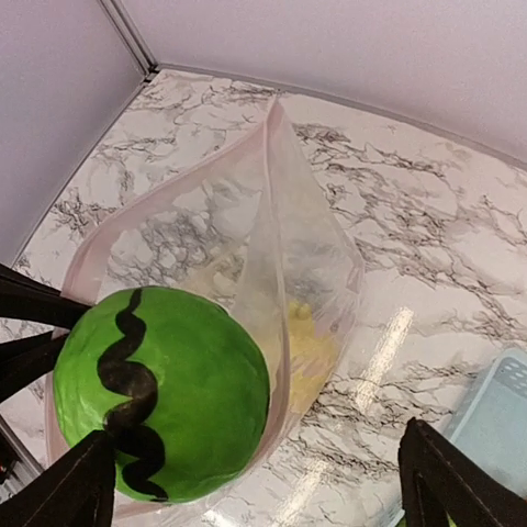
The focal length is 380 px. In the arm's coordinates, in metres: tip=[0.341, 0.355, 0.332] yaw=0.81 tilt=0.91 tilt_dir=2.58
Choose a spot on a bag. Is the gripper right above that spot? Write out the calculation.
Bag: at (226, 224)
Spot straight below the gripper: (326, 427)
Error right in the picture: about -0.114 m
Error up in the picture: about 0.266 m
Picture right, in the arm's axes = (cos(yaw), sin(yaw)) = (cos(0.81), sin(0.81)) = (0.689, 0.724)
Picture up, in the arm's axes = (-sin(yaw), cos(yaw)) = (-0.724, 0.689)
Move = error right * picture right + error up * picture up = -0.114 * (0.689, 0.724) + 0.266 * (-0.724, 0.689) = (-0.271, 0.101) m
Target = tip + move = (0.341, 0.355) + (-0.271, 0.101) = (0.070, 0.456) m
Length of the move = sqrt((-0.271)^2 + 0.101^2) = 0.289 m
Lined up (within 0.02 m)? 0.289 >= 0.02, so no
